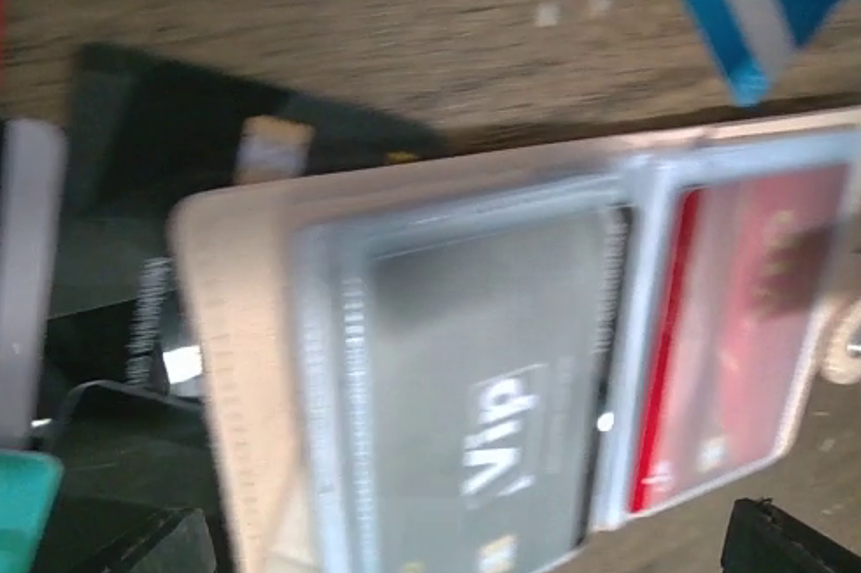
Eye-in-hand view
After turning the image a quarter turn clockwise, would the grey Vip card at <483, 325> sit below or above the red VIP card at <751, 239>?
above

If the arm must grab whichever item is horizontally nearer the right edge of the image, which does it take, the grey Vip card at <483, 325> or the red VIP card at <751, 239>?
the red VIP card

